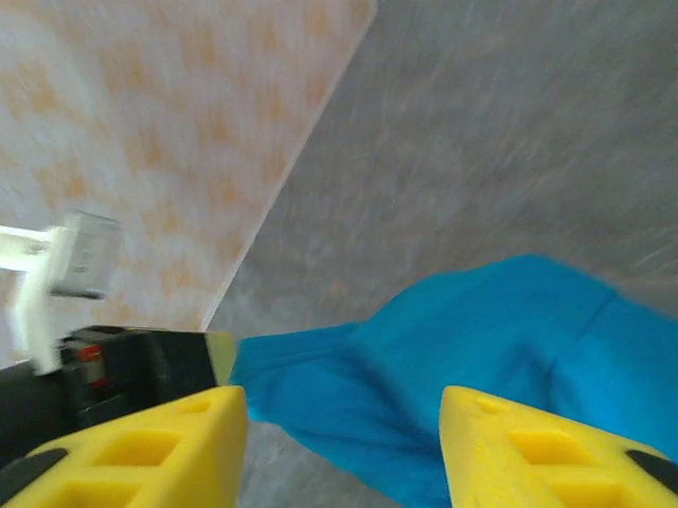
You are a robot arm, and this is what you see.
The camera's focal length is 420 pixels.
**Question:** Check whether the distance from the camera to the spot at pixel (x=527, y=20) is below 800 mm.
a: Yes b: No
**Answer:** a

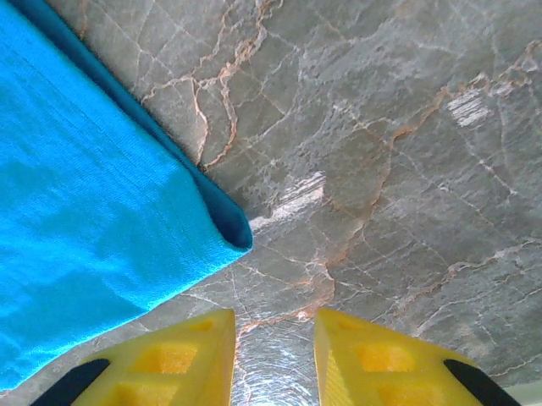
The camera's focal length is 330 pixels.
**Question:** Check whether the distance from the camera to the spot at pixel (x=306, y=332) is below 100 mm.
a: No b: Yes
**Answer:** a

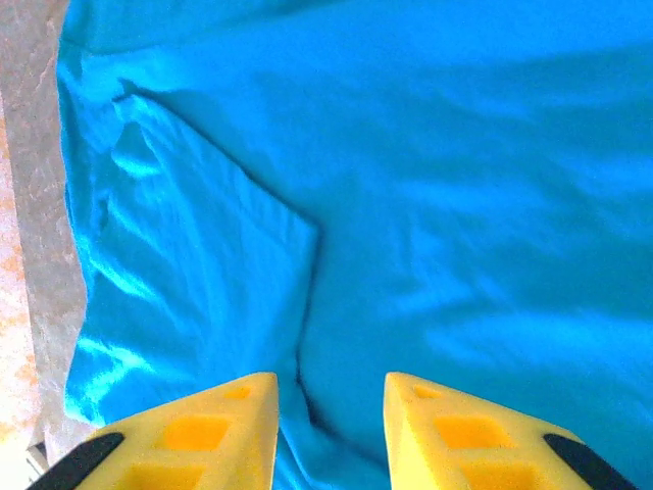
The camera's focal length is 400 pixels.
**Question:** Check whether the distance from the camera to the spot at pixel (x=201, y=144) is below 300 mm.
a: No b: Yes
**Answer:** b

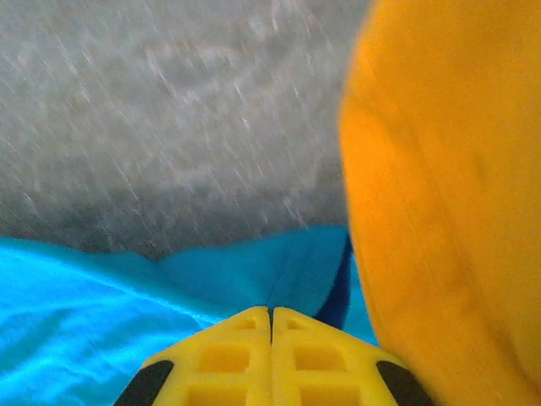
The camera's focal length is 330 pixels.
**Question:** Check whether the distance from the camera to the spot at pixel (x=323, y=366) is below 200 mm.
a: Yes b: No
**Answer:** a

